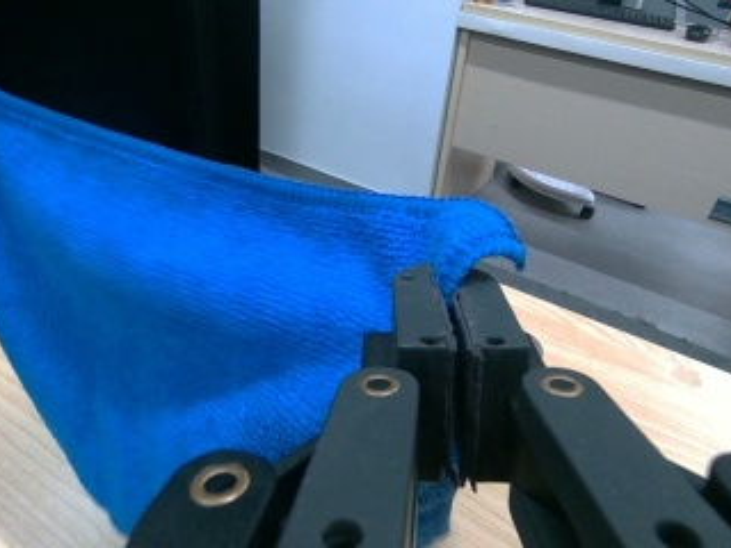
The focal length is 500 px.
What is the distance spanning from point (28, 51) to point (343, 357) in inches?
54.63

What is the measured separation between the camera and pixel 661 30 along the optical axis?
125.3 centimetres

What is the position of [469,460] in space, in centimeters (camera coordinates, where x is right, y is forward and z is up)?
(1.7, 7.8, -3.0)

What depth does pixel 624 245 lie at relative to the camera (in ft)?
5.78

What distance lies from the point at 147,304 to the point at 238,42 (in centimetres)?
150.8

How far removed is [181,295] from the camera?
16.4 centimetres

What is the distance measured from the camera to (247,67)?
1.53 meters

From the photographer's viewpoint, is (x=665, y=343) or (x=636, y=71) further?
(x=665, y=343)

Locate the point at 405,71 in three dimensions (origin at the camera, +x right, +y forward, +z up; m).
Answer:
(0.125, 1.522, 0.623)

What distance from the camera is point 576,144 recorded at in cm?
137.3

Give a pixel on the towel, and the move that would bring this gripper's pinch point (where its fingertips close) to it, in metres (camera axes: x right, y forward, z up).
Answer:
(177,318), offset (-0.078, 0.057, -0.008)

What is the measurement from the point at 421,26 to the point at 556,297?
0.90m

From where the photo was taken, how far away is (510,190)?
80.90 inches

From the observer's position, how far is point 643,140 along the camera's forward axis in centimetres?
126.6

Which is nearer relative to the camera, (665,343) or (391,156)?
(665,343)

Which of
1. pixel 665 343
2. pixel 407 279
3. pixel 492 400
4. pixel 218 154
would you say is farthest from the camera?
pixel 218 154

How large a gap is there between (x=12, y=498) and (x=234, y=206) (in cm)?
26.9

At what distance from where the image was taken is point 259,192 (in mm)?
152
